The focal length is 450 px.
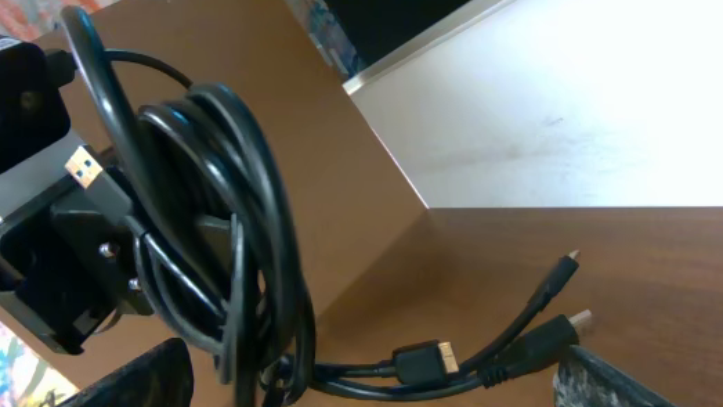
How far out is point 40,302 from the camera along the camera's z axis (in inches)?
7.53

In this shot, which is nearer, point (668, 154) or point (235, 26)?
point (668, 154)

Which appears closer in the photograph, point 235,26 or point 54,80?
point 54,80

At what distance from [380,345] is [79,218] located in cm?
67.8

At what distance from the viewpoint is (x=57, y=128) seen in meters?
0.201

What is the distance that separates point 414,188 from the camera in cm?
119.4

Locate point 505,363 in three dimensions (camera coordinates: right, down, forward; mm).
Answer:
(59, 65, 180)

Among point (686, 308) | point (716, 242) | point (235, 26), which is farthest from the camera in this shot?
point (235, 26)

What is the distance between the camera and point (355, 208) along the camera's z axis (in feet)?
3.668

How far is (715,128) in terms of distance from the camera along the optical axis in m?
0.514

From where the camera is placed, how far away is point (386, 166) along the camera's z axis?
3.819 feet

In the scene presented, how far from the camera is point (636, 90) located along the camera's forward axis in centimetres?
56.1

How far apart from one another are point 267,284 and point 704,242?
61.2 cm

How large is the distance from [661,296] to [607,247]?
135 mm

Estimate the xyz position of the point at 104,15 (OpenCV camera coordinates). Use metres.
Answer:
(-0.495, -0.362, 0.881)

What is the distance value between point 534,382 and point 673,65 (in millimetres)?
407

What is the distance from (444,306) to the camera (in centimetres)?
77.8

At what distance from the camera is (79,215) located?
0.604ft

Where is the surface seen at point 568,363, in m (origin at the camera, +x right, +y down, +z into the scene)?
(0.043, 0.033, 0.090)

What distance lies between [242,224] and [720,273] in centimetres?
57.9

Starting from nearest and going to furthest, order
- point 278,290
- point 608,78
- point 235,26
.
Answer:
point 278,290, point 608,78, point 235,26

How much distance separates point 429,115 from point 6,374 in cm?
246.1

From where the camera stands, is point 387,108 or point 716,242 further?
point 387,108
